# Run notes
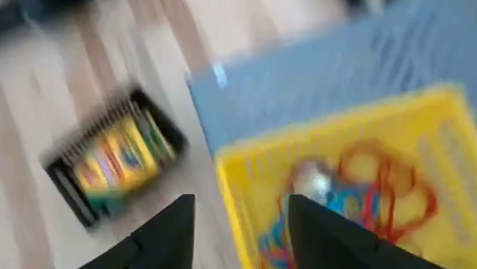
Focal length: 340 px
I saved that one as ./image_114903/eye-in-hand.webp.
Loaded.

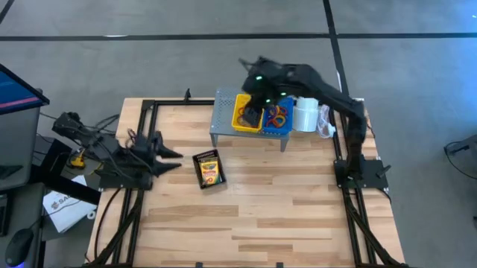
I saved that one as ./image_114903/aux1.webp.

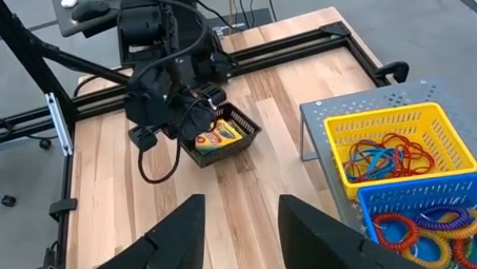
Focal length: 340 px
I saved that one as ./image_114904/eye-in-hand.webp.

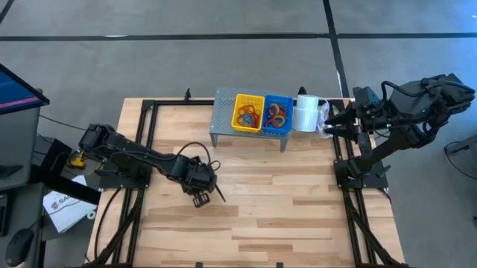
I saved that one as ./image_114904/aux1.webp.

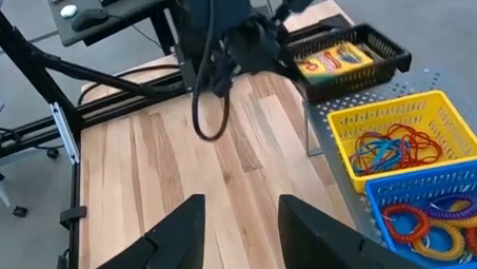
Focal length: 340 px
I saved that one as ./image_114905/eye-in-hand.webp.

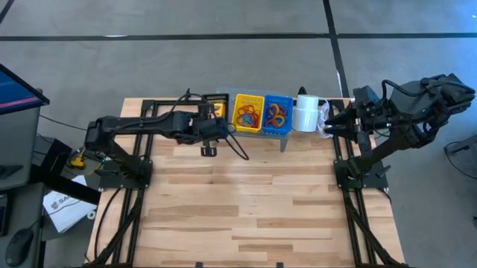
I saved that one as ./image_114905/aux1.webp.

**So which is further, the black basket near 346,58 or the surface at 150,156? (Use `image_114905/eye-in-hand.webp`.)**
The surface at 150,156, I'd say.

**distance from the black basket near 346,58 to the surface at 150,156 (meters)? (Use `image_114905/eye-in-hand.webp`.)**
Straight line: 0.467 meters.

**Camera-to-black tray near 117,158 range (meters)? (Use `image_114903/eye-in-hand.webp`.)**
Maybe 0.408 meters.

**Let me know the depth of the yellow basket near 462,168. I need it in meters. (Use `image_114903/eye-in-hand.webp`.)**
It's about 0.226 meters away.

